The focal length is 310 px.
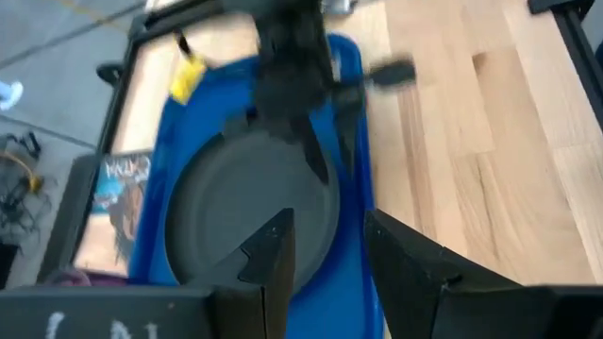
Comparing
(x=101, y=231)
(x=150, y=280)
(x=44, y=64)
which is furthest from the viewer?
(x=44, y=64)

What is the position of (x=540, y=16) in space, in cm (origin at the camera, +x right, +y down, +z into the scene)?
(28.9, -18.5, 36.5)

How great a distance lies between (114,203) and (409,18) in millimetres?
563

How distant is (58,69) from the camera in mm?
2952

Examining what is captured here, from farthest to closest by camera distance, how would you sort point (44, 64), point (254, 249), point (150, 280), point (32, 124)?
point (44, 64) → point (32, 124) → point (150, 280) → point (254, 249)

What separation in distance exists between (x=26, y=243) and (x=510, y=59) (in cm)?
287.3

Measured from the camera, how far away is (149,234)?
463 millimetres

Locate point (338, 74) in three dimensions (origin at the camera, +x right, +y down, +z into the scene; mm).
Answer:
(55, -141, 453)

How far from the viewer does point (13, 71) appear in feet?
10.981

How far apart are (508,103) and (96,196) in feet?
2.145

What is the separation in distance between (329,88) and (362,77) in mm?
30

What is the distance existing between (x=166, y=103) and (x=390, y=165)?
407mm

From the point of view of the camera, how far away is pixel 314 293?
34.6 centimetres

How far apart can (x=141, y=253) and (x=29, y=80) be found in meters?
3.816

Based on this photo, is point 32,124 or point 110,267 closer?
point 110,267

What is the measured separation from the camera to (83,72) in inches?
107.50

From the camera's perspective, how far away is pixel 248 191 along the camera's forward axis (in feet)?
1.396

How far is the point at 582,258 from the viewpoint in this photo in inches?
10.51

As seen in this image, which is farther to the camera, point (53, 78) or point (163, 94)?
point (53, 78)

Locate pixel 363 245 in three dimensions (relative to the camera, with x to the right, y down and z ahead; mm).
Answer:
(70, 86, 342)

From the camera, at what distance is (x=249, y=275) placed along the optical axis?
2.42 inches

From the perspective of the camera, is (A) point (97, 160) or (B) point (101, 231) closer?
(B) point (101, 231)

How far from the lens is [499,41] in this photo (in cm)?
37.3
